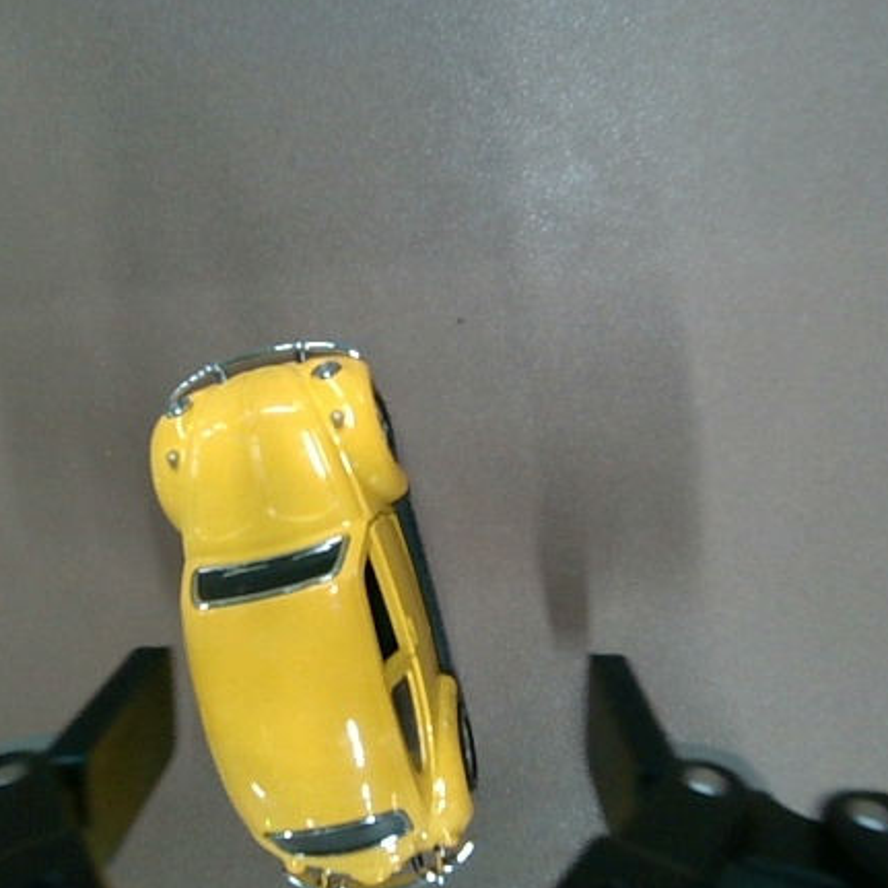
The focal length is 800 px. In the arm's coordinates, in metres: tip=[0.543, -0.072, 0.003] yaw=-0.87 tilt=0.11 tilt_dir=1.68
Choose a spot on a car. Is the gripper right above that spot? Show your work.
Car: pixel (305, 604)
Where the gripper would land: (380, 706)
Error right in the picture ≈ -0.009 m
Error up in the picture ≈ 0.028 m
Picture right, in the arm's axes = (cos(yaw), sin(yaw)) = (cos(-0.87), sin(-0.87)) = (0.645, -0.764)
Picture up, in the arm's axes = (-sin(yaw), cos(yaw)) = (0.764, 0.645)
Move = error right · picture right + error up · picture up = -0.009 · (0.645, -0.764) + 0.028 · (0.764, 0.645) = (0.016, 0.025) m
Goal = tip + move = (0.543, -0.072) + (0.016, 0.025) = (0.559, -0.047) m
Distance to move = √(0.016² + 0.025²) = 0.030 m
Lined up (within 0.02 m)? 0.030 ≥ 0.02, so no
